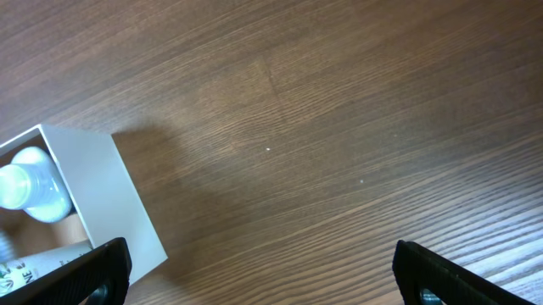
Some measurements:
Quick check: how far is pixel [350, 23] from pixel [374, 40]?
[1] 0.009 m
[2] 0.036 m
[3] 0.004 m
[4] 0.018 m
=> [2]
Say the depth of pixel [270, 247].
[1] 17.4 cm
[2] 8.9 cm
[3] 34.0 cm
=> [3]
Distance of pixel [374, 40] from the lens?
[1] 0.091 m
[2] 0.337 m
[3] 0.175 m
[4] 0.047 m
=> [2]
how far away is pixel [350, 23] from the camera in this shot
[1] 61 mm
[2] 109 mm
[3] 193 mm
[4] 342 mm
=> [4]
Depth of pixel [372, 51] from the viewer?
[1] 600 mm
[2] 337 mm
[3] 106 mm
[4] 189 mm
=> [2]
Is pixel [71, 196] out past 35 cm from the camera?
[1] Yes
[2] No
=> [2]
